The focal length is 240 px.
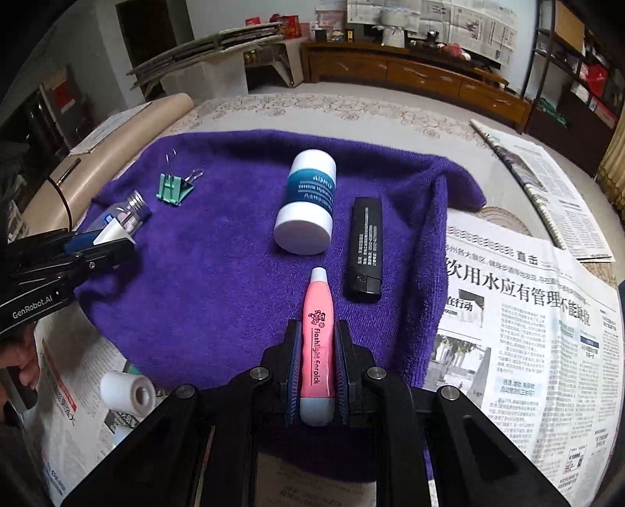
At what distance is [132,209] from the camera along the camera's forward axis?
0.575ft

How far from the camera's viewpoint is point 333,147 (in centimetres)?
18.3

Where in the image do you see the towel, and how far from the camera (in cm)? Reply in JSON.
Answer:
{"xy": [218, 280], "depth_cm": 15.5}

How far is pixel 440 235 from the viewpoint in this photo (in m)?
0.126

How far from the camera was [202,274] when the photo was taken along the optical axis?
159 millimetres

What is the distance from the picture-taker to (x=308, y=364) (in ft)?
0.366

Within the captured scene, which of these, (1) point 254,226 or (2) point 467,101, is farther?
(2) point 467,101

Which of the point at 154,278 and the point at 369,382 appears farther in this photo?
the point at 154,278

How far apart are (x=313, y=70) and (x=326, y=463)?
7.084ft

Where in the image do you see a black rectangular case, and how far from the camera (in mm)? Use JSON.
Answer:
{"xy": [363, 249], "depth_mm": 147}

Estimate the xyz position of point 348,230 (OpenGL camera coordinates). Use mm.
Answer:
(22, 26, -169)

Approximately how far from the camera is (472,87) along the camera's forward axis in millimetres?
1103

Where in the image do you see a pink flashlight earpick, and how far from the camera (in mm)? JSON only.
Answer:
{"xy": [317, 335], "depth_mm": 120}

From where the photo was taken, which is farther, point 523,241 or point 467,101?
point 467,101

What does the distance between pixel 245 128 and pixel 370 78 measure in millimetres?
1730

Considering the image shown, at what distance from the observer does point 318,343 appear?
4.62 inches

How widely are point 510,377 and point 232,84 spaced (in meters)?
1.708

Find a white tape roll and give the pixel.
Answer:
(127, 394)

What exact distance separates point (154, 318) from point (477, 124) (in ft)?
1.560

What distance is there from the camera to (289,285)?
0.150m

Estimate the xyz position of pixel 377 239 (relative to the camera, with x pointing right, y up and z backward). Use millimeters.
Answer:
(39, 17, -152)
